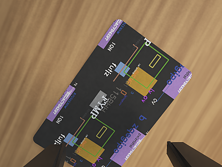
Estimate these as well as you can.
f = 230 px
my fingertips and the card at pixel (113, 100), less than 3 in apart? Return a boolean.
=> true
